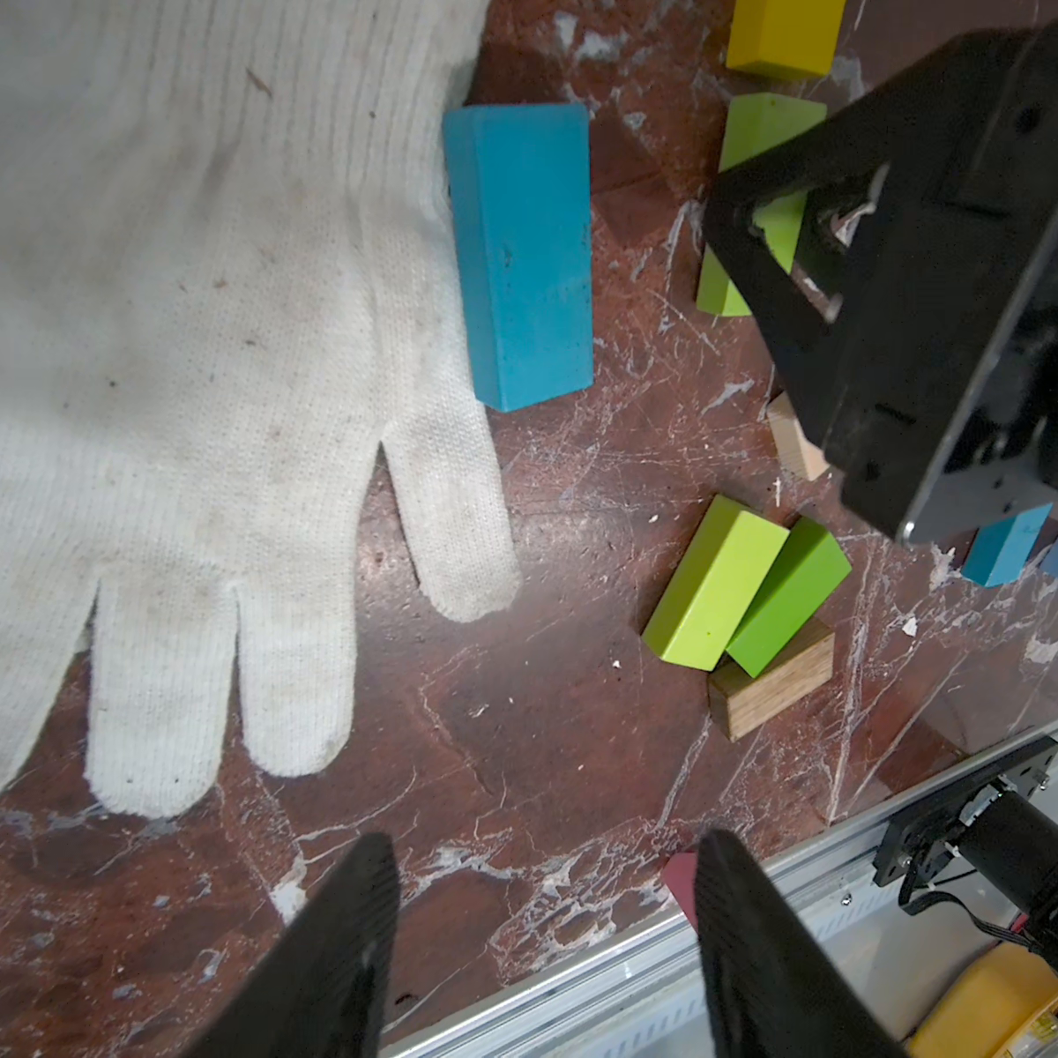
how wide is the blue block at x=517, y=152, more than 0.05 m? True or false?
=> False
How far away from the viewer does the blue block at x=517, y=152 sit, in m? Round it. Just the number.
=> 0.13
